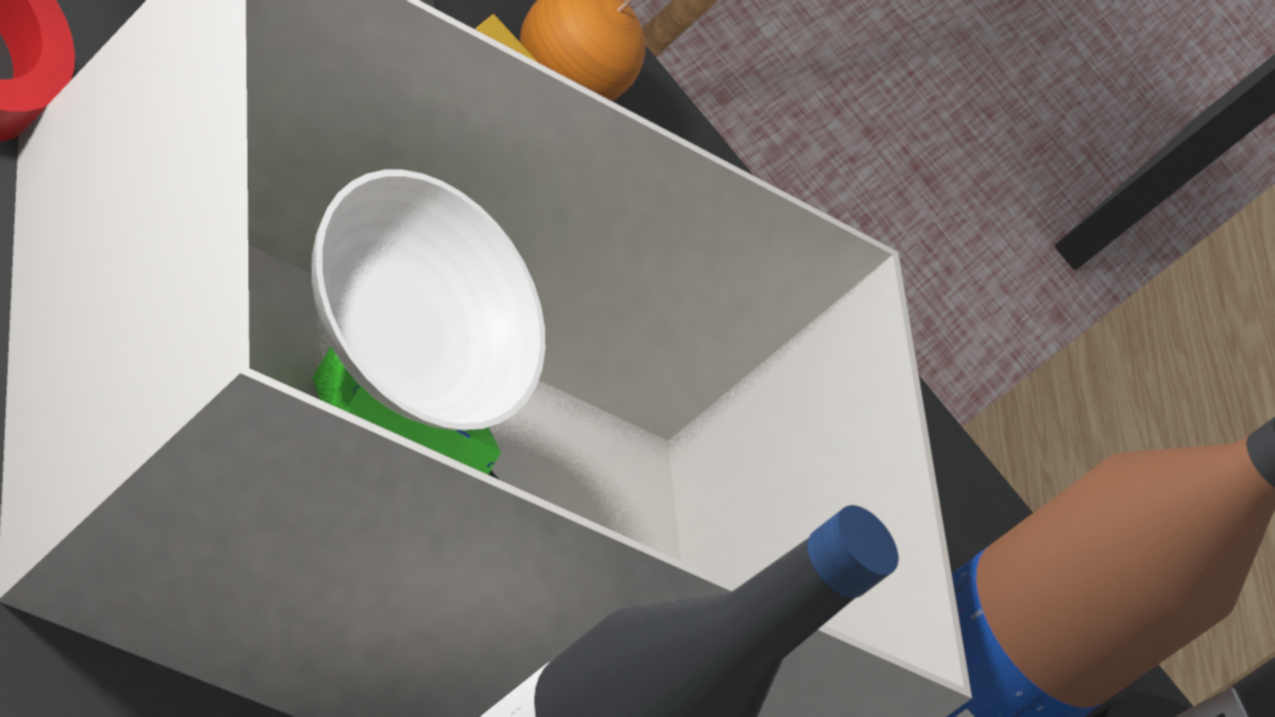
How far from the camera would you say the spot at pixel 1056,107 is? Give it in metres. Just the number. 4.00
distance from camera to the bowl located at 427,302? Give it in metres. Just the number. 1.64
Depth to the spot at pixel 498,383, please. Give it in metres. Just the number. 1.63
